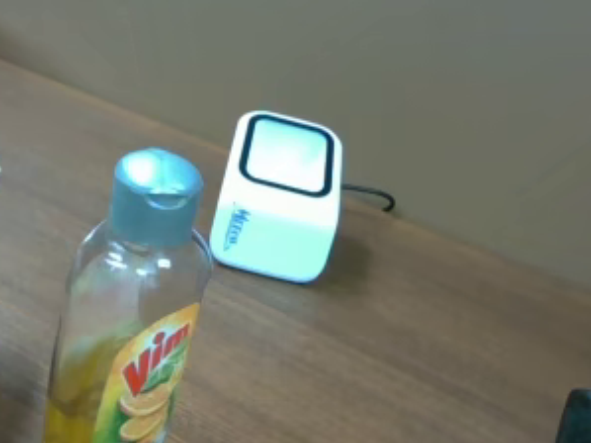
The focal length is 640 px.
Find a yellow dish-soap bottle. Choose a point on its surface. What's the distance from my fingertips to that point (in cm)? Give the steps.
Where the fingertips would meet: pixel (247, 419), depth ≈ 9.5 cm
Yellow dish-soap bottle: pixel (143, 258), depth ≈ 22.6 cm
Ahead = object depth - fingertip depth = 22.6 - 9.5 = 13.1 cm
Right of the fingertips ≈ -3.7 cm
Down from the fingertips ≈ -0.9 cm
Distance = √(ahead² + right² + down²) = √(13.1² + (-3.7)² + (-0.9)²) = 13.6 cm
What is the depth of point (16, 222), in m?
0.469
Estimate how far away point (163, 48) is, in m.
0.687
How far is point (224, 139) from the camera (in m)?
0.692
